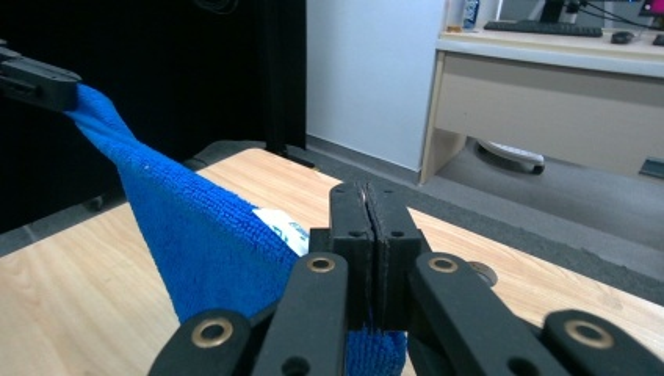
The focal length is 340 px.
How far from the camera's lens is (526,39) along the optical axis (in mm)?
1295

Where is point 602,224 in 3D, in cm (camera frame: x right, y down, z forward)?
(118.8, 15.7, 147.3)

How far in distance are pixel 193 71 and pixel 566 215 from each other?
182.3 centimetres

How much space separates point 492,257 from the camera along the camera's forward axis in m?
0.489

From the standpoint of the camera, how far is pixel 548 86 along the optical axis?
4.133 feet

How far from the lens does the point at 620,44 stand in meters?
1.216

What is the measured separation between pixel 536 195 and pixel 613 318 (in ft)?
4.746

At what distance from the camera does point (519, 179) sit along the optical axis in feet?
5.891

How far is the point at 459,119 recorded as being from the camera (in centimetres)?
153.7

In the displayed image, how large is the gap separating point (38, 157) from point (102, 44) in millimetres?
467

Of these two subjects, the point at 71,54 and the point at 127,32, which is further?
the point at 127,32

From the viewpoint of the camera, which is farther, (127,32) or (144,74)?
(144,74)

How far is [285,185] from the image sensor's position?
655 mm

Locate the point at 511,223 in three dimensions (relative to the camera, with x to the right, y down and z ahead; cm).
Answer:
(79.6, 15.2, 148.9)

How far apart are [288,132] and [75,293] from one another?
5.156ft

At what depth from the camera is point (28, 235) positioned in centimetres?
133.1

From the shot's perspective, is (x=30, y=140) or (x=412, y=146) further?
(x=412, y=146)

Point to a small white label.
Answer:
[281, 226]
